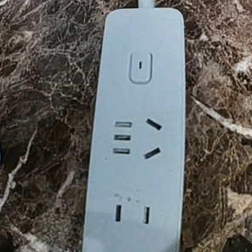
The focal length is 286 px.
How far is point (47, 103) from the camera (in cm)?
17.6
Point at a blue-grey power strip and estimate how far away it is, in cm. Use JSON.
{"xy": [135, 154], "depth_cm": 12.8}
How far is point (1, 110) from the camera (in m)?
0.181
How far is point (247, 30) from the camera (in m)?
0.167
